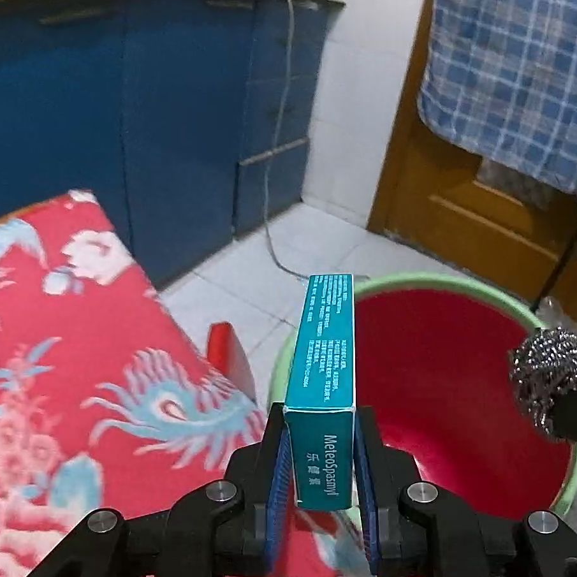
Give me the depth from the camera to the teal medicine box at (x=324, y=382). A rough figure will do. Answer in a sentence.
In camera coordinates, the teal medicine box at (x=324, y=382) has a depth of 4in.
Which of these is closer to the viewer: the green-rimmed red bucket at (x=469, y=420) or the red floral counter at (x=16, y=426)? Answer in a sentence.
Between the green-rimmed red bucket at (x=469, y=420) and the red floral counter at (x=16, y=426), the lens is nearest to the red floral counter.
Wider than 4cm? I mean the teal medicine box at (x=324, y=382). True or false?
false
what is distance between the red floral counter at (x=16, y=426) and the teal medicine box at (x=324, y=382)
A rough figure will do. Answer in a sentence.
From the red floral counter at (x=16, y=426) to the teal medicine box at (x=324, y=382) it is 7in.
